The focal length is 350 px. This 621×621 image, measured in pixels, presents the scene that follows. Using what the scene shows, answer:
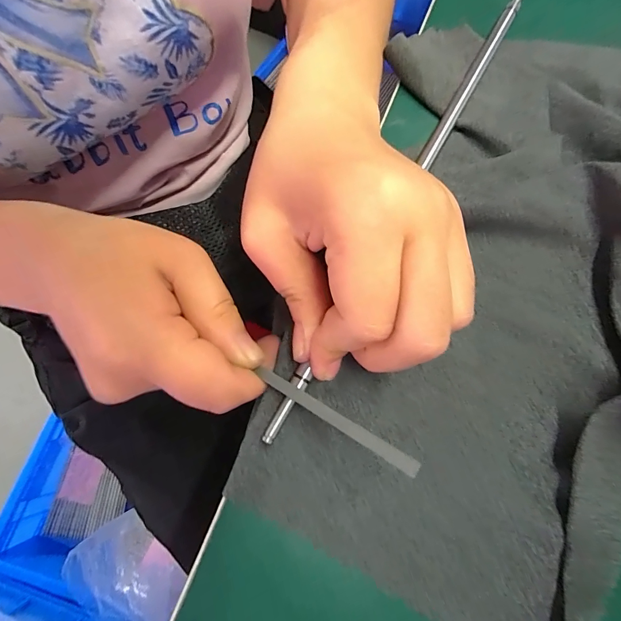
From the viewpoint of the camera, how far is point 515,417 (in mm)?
140

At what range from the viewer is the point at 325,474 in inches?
5.28

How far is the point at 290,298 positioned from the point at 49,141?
0.16m

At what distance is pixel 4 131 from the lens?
16.4 cm

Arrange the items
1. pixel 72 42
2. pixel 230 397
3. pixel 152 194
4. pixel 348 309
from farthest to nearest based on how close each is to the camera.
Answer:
pixel 152 194 → pixel 72 42 → pixel 230 397 → pixel 348 309

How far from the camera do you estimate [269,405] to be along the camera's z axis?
0.14 meters

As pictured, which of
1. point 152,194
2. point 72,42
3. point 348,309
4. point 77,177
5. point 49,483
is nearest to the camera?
point 348,309

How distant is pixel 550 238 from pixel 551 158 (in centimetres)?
3.9

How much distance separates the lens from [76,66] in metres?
0.16

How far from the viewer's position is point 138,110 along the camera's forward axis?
203mm

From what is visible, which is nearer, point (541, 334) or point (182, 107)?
point (541, 334)

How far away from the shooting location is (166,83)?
199 millimetres

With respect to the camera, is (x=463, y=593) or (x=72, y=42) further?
(x=72, y=42)

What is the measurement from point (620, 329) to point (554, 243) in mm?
45

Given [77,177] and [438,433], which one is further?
[77,177]

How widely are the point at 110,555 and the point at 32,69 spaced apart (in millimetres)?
659

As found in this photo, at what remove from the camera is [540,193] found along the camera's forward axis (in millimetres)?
157

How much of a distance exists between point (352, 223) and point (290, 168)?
3.7 cm

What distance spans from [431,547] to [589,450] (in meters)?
0.07

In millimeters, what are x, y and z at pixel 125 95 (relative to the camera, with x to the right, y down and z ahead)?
(-99, -114, 187)

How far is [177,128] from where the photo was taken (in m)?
0.24

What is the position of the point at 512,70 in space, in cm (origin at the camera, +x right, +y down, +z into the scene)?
(10.9, -13.0, 19.0)

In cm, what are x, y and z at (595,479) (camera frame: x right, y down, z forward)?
(10.3, 6.1, 12.6)
